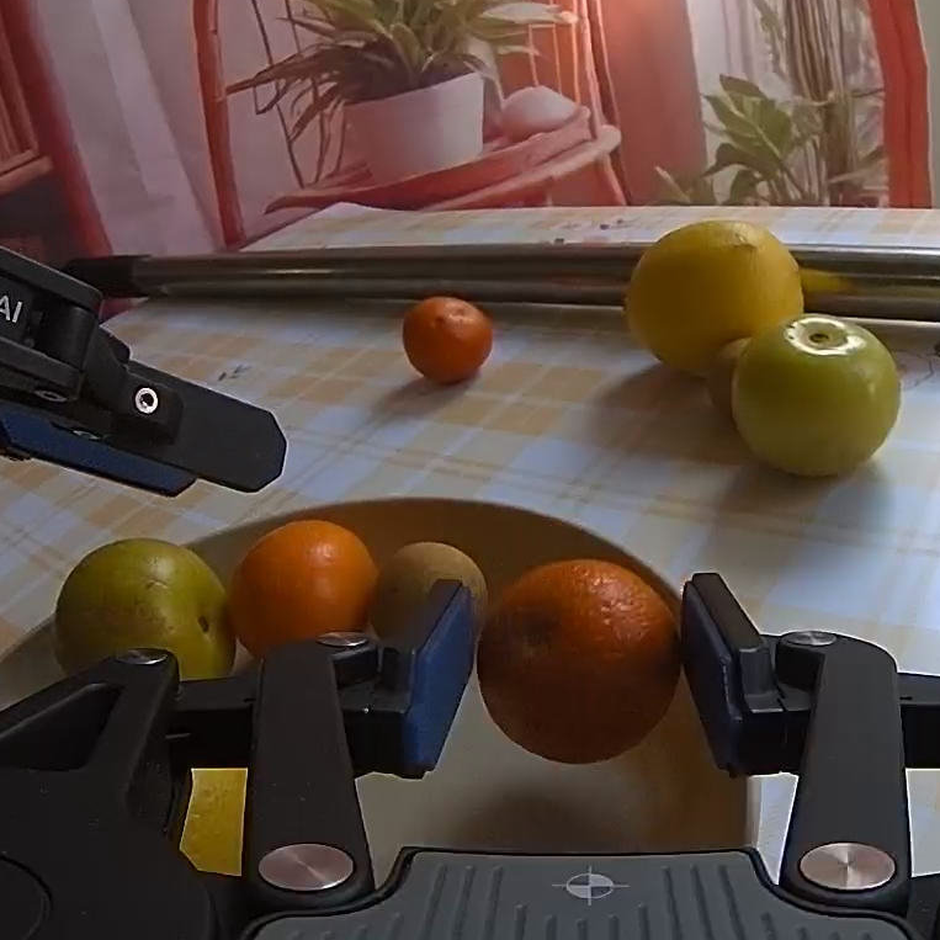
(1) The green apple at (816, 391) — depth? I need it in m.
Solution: about 0.241 m
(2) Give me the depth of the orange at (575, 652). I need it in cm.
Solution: about 12.5 cm
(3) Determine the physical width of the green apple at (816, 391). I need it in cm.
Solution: about 4.7 cm
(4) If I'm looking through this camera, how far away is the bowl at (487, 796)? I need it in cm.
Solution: about 17.7 cm
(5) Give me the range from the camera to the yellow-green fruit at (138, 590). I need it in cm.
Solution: about 19.4 cm
